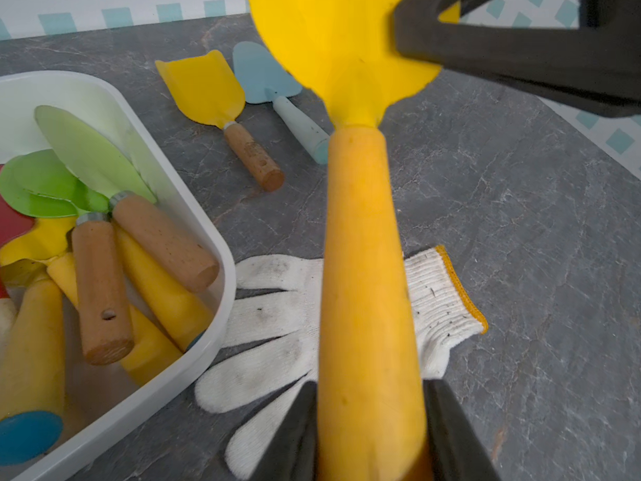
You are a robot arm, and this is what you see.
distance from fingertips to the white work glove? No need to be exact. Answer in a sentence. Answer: The distance from the fingertips to the white work glove is 0.17 meters.
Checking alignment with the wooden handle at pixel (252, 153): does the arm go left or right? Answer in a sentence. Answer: To bring the tool in line with the wooden handle at pixel (252, 153), nudge it left.
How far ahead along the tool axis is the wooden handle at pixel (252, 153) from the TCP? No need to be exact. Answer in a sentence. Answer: Measured along the approach axis, the fingertips are short of the wooden handle at pixel (252, 153) by 0.23 meters.
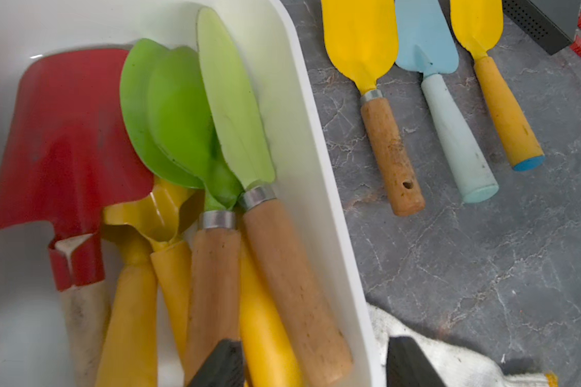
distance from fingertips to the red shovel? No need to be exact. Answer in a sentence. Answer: The distance from the fingertips to the red shovel is 0.13 meters.
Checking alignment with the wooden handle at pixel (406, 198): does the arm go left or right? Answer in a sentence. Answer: To bring the tool in line with the wooden handle at pixel (406, 198), nudge it right.
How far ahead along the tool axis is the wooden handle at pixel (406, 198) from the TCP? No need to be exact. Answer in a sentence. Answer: Measured along the approach axis, the fingertips are short of the wooden handle at pixel (406, 198) by 0.13 meters.
